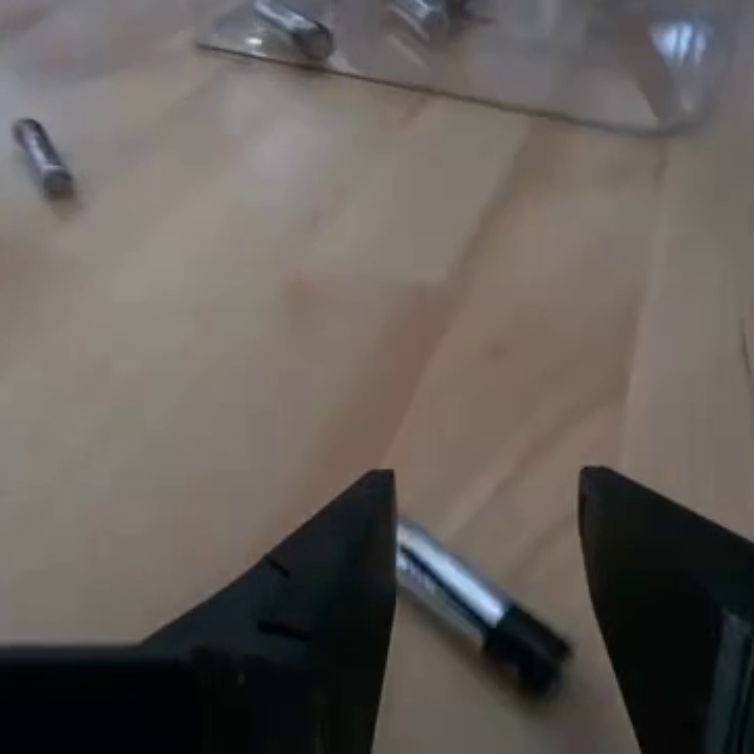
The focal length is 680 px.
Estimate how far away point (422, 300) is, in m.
0.185
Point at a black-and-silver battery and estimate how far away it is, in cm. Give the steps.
Pixel: (480, 614)
Edge pixels: (456, 633), (492, 587)
Apparent size = sqrt((492 - 456)^2 + (633 - 587)^2) = 58 px
Real size ≈ 1.0 cm
Depth = focal length * real size / apparent size = 680 * 1.0 / 58 = 11.7 cm
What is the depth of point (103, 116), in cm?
26.4
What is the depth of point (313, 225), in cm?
21.0
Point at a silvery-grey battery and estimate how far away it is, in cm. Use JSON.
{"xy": [317, 32], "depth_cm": 28.3}
